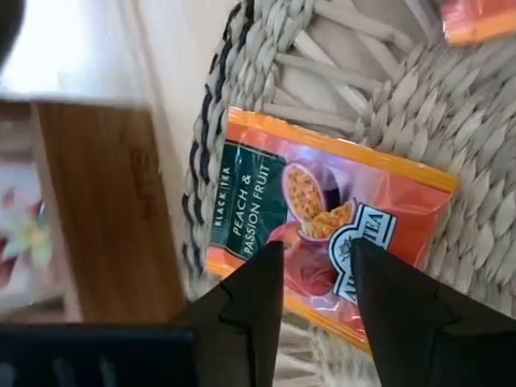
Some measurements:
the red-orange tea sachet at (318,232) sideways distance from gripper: Left by 0.1 centimeters.
